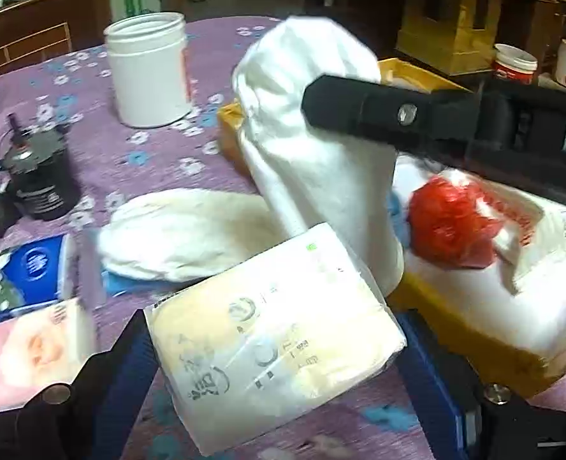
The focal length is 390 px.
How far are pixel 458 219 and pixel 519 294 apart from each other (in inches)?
2.67

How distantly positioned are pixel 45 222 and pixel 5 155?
65 millimetres

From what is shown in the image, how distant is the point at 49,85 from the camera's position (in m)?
0.478

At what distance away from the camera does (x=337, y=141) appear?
0.121 m

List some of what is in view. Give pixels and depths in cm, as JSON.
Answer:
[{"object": "wrapped tissue pack", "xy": [274, 342], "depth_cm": 9.7}, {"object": "white jar", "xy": [148, 71], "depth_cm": 34.4}, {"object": "red plastic bag", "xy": [452, 224], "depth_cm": 23.0}, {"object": "white cloth", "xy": [322, 150], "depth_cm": 12.2}, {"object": "open box", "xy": [475, 329], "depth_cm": 16.7}]

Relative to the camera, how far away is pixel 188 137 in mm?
369

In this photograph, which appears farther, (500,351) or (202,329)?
(500,351)

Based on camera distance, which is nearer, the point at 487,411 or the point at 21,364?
the point at 487,411

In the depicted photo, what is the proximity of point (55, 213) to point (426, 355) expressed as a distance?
0.295 m

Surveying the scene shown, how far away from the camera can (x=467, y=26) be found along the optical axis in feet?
5.888

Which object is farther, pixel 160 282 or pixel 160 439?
pixel 160 282

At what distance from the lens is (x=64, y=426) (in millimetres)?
63

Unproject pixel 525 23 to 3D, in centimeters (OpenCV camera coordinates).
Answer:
(164.0, -135.5, 199.7)

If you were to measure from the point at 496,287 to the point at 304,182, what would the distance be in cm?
17.7

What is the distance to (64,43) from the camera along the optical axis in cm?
96.5

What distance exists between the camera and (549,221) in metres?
0.214

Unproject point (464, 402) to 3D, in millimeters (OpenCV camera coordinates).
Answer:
(38, 36, 70)

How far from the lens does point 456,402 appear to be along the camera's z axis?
0.230 ft
